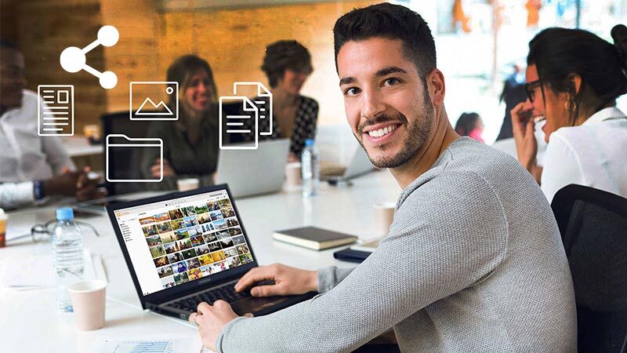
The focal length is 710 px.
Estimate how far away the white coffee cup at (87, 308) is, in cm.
137.0
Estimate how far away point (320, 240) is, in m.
2.100
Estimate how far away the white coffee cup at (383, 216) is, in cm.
225.8
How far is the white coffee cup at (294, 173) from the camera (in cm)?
320.5
